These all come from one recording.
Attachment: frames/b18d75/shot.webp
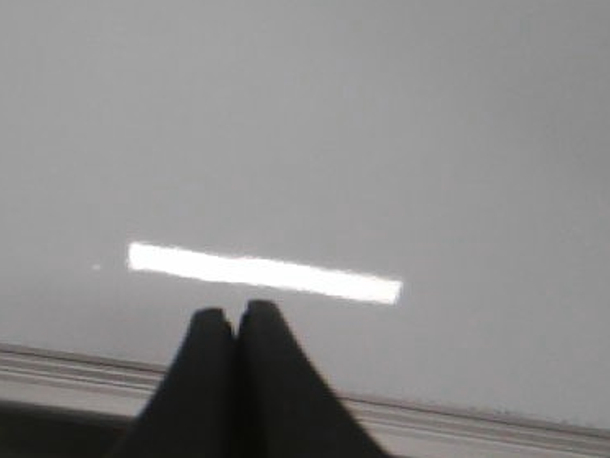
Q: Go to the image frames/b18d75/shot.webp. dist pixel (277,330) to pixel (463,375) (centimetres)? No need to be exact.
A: 19
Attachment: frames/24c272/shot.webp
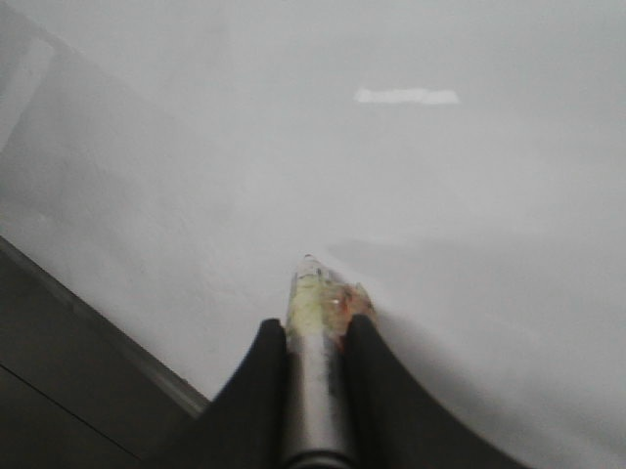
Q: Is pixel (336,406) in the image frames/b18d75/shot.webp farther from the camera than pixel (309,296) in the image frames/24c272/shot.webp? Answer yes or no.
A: No.
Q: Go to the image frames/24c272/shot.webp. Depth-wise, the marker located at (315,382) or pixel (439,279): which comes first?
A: marker located at (315,382)
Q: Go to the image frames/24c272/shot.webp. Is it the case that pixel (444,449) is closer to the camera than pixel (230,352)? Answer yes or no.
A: Yes.
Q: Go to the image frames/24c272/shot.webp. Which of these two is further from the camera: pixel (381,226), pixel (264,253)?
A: pixel (264,253)
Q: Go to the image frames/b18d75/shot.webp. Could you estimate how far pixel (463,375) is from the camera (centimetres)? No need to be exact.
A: 29
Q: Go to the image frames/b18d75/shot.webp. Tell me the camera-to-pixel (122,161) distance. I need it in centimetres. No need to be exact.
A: 27
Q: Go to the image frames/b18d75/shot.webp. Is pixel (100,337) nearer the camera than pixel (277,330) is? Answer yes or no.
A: No.
